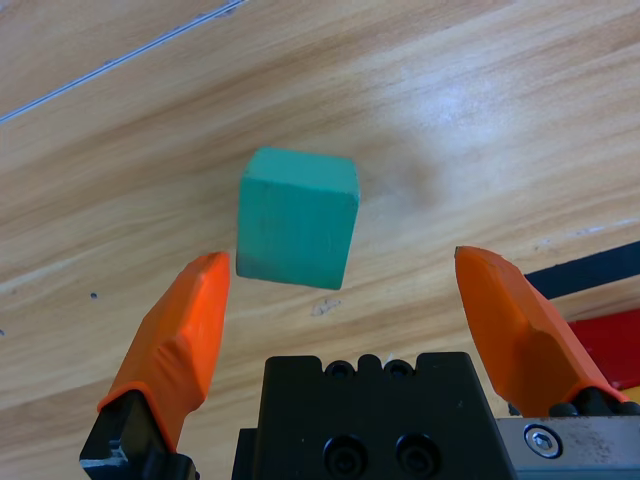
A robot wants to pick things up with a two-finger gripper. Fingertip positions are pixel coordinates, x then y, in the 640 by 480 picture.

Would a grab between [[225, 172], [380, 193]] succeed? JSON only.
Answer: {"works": true}

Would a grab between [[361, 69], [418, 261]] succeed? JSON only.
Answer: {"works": false, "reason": "slips"}

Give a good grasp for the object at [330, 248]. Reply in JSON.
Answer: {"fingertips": [[225, 192], [374, 215]]}

